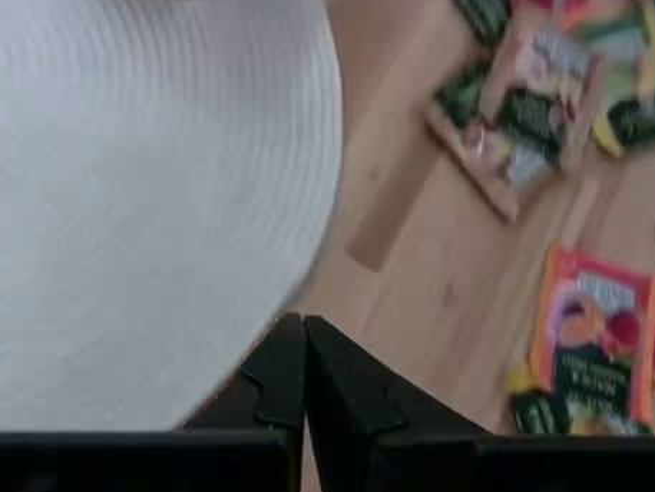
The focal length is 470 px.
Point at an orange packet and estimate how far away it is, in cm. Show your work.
Pixel: (599, 299)
Edge pixels: (588, 407), (610, 265)
Apparent size = sqrt((610 - 588)^2 + (407 - 265)^2) = 144 px
Physical size: about 7.5 cm
Depth = focal length * physical size / apparent size = 470 * 7.5 / 144 = 24.5 cm
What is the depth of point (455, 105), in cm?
23.7
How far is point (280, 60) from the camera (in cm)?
22.3
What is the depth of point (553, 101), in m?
0.248
